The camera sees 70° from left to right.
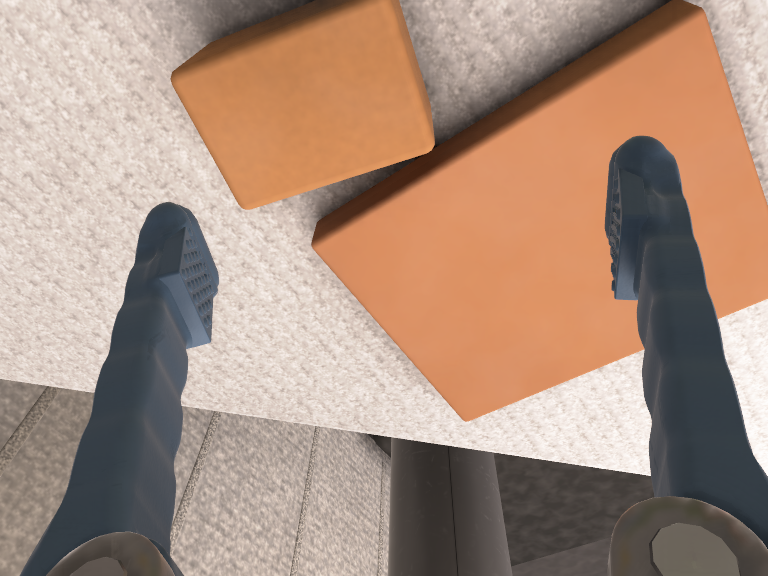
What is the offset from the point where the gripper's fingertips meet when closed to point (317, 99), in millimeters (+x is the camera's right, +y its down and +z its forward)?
(-33, -58, 61)

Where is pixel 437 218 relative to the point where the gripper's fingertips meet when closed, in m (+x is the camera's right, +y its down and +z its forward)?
(0.024, -0.015, 0.126)

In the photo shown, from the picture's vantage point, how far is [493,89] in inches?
11.40

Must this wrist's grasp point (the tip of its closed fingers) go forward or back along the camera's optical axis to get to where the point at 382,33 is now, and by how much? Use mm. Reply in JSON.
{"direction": "forward", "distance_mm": 45}

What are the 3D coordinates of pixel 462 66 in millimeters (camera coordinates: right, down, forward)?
(40, -113, 283)

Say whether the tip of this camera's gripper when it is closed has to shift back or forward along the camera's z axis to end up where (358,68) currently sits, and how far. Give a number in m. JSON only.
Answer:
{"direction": "forward", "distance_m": 0.053}

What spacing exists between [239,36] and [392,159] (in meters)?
0.089

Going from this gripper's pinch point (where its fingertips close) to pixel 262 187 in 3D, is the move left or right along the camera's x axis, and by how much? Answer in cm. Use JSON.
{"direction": "left", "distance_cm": 6.2}

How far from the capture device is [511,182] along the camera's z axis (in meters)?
0.287

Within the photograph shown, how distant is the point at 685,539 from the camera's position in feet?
0.216

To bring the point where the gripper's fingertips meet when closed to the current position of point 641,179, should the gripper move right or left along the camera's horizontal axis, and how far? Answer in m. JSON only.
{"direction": "right", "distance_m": 0.062}

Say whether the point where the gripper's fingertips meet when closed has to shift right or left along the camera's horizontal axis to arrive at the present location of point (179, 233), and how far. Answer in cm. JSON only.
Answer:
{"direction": "left", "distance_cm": 6.4}

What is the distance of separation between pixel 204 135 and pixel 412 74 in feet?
0.315

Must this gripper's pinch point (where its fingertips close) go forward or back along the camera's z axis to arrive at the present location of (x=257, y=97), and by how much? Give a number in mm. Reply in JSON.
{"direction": "forward", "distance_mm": 61}

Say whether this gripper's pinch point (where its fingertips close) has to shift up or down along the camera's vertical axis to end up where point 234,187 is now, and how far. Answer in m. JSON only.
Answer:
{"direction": "up", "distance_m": 0.025}

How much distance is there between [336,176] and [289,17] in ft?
0.233

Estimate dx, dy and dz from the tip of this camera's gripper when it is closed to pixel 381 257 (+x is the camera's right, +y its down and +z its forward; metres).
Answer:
(-0.006, 0.005, 0.141)

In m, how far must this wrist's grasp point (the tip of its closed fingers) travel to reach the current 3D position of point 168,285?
0.072

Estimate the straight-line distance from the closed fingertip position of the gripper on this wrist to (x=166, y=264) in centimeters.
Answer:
7.1

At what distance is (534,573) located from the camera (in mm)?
1949
